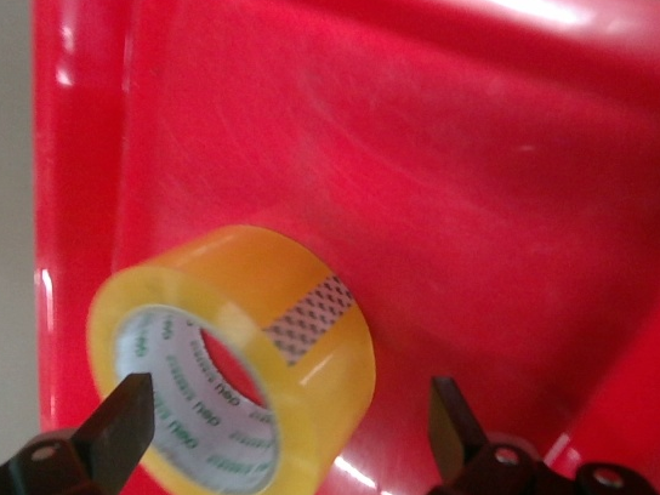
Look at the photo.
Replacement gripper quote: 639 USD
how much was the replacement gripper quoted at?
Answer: 639 USD
Where is the tray at 482,165 relative to my fingertips, in my own frame? I need it in cm.
Answer: right by 5.9cm, up by 7.7cm, back by 1.0cm
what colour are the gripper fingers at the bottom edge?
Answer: Black
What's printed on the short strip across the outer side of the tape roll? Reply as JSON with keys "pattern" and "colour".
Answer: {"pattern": "checkered", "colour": "dark and light"}
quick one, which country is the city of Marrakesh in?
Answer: Marrakesh is in Morocco.
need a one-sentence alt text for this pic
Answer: A roll of packing tape sits in a shiny red tray near a robot gripper.
